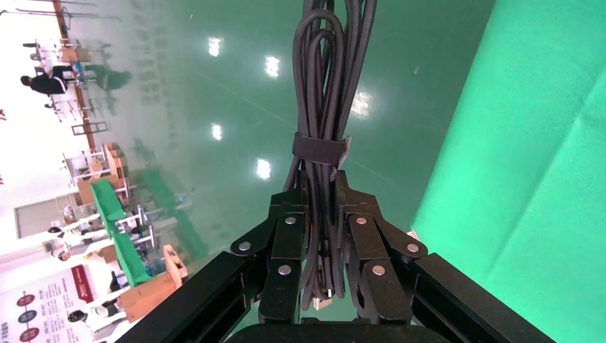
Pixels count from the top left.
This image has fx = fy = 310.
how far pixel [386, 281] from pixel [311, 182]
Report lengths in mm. about 67mm
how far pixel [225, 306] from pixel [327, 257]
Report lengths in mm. about 74mm
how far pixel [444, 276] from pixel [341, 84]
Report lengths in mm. about 86mm
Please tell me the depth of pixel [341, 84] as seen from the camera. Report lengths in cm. about 13.5cm
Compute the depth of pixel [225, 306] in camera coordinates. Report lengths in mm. about 95mm
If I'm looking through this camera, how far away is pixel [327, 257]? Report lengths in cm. about 15.9cm
